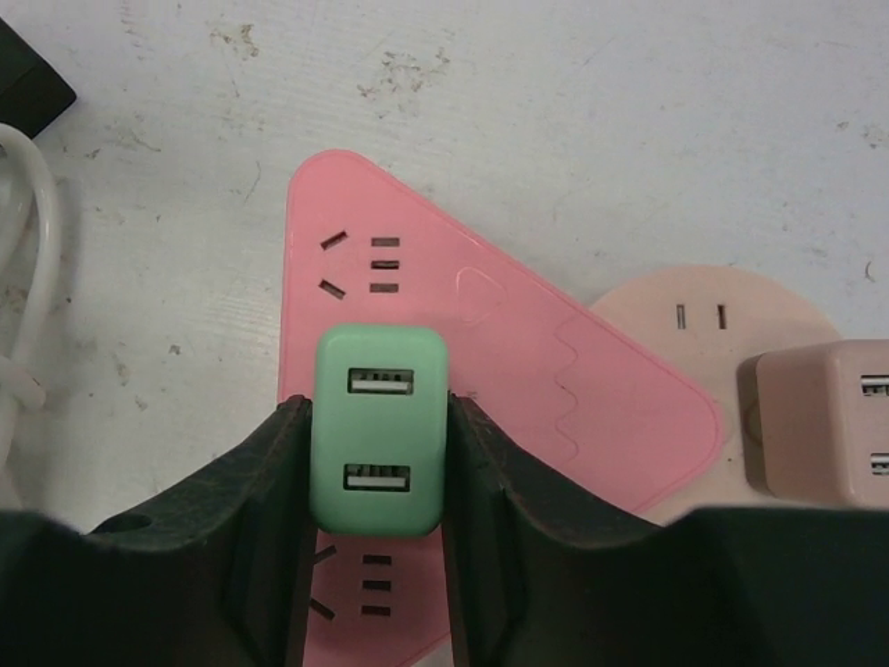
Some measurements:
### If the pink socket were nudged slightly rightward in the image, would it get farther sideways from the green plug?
Yes

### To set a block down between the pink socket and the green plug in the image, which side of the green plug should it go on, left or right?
Right

